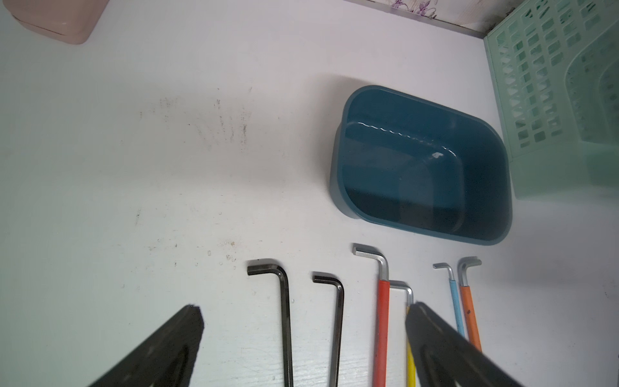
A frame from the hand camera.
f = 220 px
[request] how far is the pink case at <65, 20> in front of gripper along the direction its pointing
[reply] About 241 millimetres along the axis.
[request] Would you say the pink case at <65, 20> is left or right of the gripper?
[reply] Pretty sure it's left.
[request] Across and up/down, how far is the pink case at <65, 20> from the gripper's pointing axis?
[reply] It's 275 millimetres left and 139 millimetres up.
